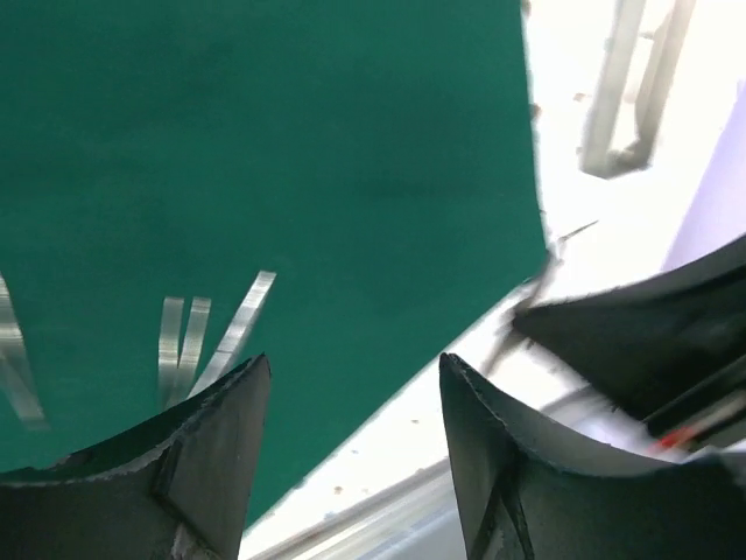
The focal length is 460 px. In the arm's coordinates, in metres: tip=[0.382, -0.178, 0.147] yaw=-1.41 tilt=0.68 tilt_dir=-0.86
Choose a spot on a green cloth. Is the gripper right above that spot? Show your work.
Green cloth: pixel (335, 145)
Going straight down, the gripper lands at: (221, 230)
Error right in the image ≈ 0.072 m
Error up in the image ≈ 0.036 m
Image right, in the arm's axes = (cos(yaw), sin(yaw)) = (cos(-1.41), sin(-1.41)) = (0.160, -0.987)
Image up, in the arm's axes = (-sin(yaw), cos(yaw)) = (0.987, 0.160)
Move = error right · image right + error up · image up = 0.072 · (0.160, -0.987) + 0.036 · (0.987, 0.160) = (0.047, -0.065) m
Target = tip + move = (0.382, -0.178) + (0.047, -0.065) = (0.429, -0.243) m
Distance to move = √(0.047² + (-0.065)²) = 0.080 m
Lined up (within 0.02 m)? 0.080 ≥ 0.02, so no
